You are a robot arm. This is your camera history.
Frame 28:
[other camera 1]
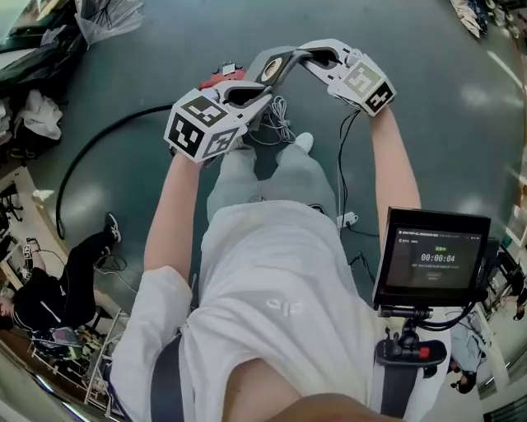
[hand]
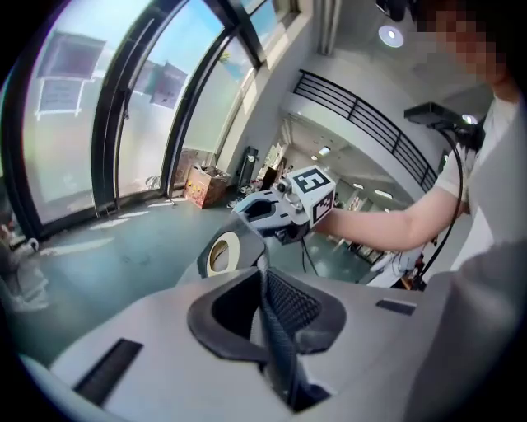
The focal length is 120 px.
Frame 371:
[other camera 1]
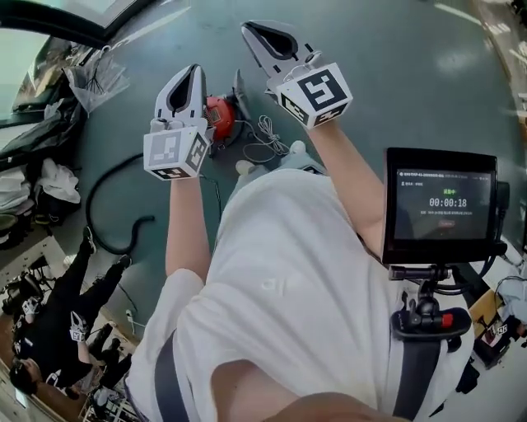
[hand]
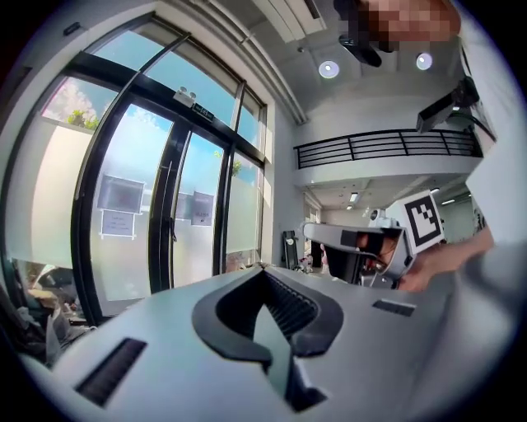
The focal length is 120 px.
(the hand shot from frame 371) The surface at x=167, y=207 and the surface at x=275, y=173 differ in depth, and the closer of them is the surface at x=167, y=207.
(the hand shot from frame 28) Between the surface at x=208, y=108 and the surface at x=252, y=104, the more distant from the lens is the surface at x=252, y=104.
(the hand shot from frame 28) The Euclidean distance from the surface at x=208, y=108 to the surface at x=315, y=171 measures 180.2 cm.
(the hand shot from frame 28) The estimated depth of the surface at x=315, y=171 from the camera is 22.1 cm.
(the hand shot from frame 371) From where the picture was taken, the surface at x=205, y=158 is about 168.8 cm away.
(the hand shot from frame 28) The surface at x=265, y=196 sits 24.2 cm from the camera.
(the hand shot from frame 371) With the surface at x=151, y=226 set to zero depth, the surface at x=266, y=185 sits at 191.1 cm.
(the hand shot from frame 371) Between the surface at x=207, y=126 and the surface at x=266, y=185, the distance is 175.7 cm.
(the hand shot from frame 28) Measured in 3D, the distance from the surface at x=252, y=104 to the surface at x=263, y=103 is 42.0 cm.
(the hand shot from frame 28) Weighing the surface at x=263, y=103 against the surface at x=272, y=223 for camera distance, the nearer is the surface at x=272, y=223.
